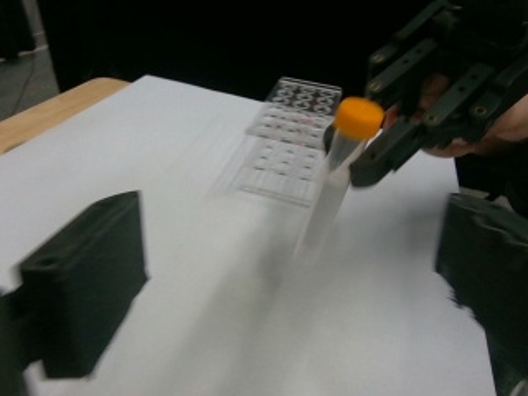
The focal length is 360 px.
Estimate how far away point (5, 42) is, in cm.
209.2
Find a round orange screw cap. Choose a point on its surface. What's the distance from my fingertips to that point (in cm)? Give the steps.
Where the fingertips would meet: pixel (287, 222), depth ≈ 11.4 cm
Round orange screw cap: pixel (358, 121), depth ≈ 16.2 cm
Ahead = object depth - fingertip depth = 16.2 - 11.4 = 4.8 cm
Right of the fingertips ≈ 3.6 cm
Down from the fingertips ≈ -4.3 cm
Distance = √(ahead² + right² + down²) = √(4.8² + 3.6² + (-4.3)²) = 7.4 cm
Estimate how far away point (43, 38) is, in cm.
236.7
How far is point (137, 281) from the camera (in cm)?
9.2
